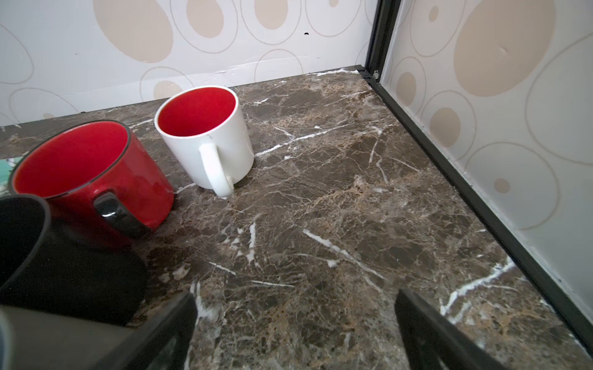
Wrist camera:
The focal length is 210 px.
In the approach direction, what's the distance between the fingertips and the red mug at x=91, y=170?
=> around 13.4 cm
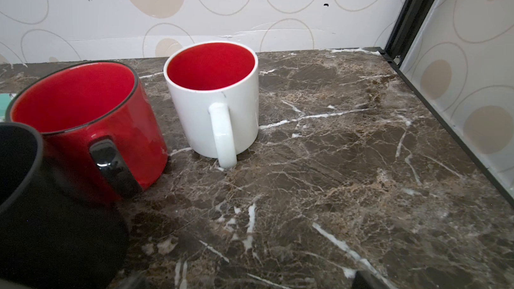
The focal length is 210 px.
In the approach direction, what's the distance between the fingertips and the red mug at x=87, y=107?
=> around 13.5 cm
